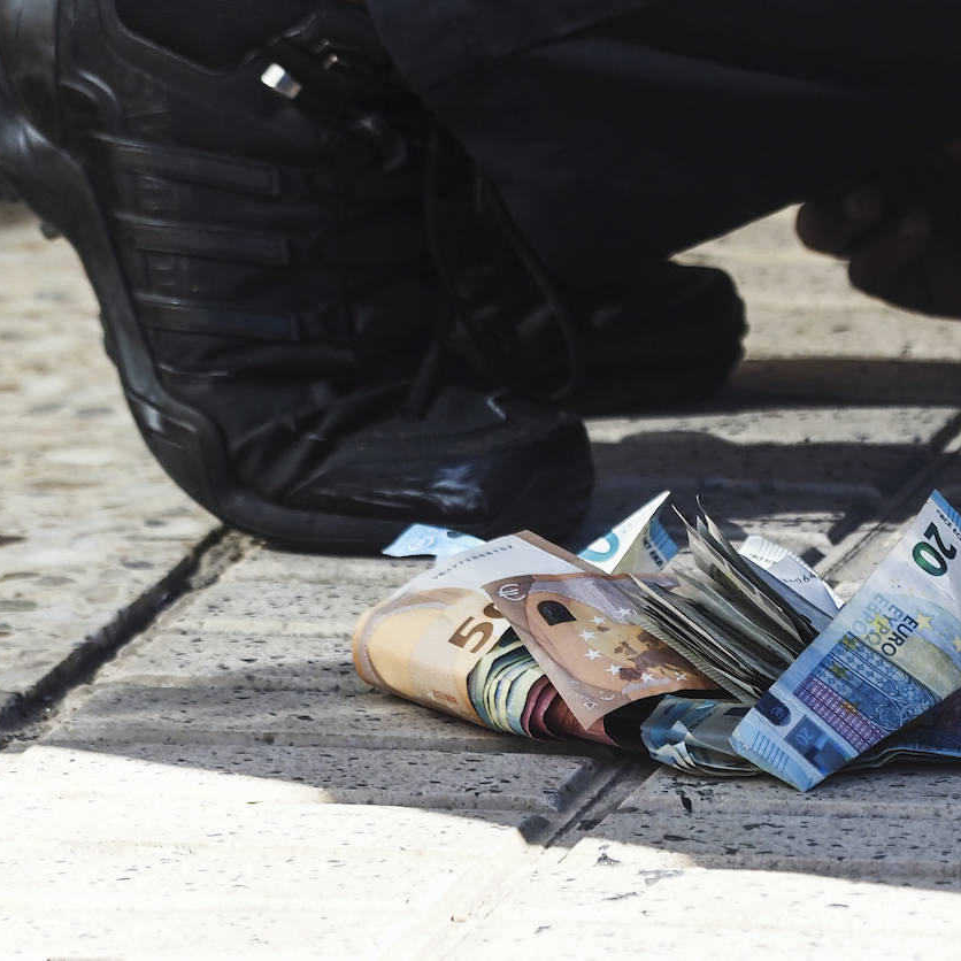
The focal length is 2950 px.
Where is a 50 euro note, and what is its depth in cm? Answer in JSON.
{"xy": [477, 635], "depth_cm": 91.5}
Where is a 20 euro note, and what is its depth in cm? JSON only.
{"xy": [883, 653], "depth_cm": 86.1}
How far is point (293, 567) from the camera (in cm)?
107.4
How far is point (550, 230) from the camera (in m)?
1.055
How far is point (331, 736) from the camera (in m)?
0.911
